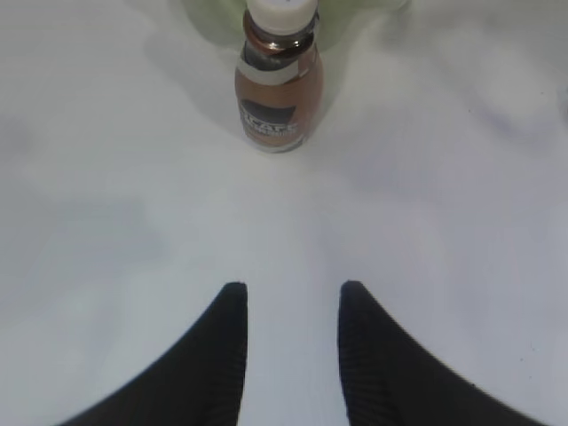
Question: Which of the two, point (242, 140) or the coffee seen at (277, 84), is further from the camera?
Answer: Point (242, 140) is further away.

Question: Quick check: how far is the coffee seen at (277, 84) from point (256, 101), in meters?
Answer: I'd say 0.024 meters.

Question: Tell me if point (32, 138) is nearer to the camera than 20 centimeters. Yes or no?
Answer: no

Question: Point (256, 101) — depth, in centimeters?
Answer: Roughly 26.6 centimeters.

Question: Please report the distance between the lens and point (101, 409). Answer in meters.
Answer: Looks like 0.065 meters.

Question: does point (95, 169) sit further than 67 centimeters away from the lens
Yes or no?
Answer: no

